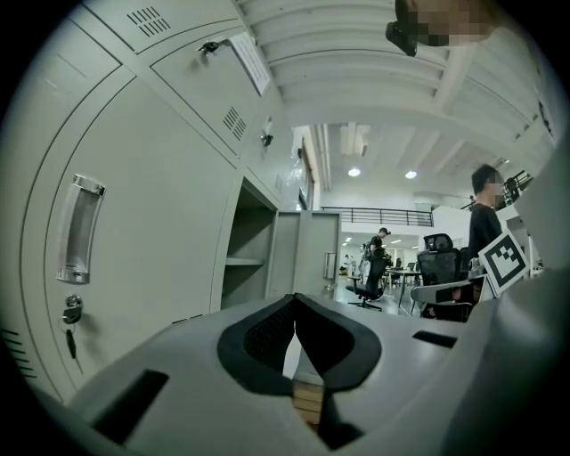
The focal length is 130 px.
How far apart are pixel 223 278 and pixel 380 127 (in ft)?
17.213

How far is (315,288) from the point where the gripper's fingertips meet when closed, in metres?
0.375

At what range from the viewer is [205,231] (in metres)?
0.222

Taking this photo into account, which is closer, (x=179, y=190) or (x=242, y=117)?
(x=179, y=190)

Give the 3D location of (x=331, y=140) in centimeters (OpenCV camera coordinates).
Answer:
(150.5, -308.4, 411.2)

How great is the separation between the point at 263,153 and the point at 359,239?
6191 millimetres

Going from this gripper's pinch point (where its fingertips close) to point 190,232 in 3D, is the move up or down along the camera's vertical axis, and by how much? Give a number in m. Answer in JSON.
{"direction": "up", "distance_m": 0.046}

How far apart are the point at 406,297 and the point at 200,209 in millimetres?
4134

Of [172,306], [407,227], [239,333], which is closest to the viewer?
[239,333]

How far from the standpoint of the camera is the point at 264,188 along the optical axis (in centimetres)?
42.7

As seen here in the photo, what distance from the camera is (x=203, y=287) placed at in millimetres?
215

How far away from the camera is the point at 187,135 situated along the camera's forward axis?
0.533ft

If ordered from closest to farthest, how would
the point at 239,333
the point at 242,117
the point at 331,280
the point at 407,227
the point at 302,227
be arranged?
1. the point at 239,333
2. the point at 242,117
3. the point at 331,280
4. the point at 302,227
5. the point at 407,227

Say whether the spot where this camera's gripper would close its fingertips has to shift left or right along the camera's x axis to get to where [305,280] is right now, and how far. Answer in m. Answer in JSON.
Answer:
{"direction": "right", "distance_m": 0.050}

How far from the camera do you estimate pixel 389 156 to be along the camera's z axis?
3.956 metres

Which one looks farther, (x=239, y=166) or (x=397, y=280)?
(x=397, y=280)

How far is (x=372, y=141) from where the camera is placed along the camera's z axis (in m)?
3.665

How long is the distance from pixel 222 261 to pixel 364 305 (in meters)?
2.571

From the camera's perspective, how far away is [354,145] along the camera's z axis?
4.099m

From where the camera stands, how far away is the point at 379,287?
1847 mm

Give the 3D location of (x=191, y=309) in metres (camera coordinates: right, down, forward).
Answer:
(-0.171, 0.143, 0.184)

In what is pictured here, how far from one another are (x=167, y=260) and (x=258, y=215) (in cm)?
46.8

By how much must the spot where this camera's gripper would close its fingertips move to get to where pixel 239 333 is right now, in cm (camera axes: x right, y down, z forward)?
(-3.3, -0.1, -5.5)

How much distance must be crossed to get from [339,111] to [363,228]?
5.562m

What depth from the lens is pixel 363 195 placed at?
19.139ft

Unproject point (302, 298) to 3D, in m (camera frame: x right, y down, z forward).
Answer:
(0.010, 0.054, 0.096)

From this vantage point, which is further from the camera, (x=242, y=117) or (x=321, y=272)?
(x=321, y=272)
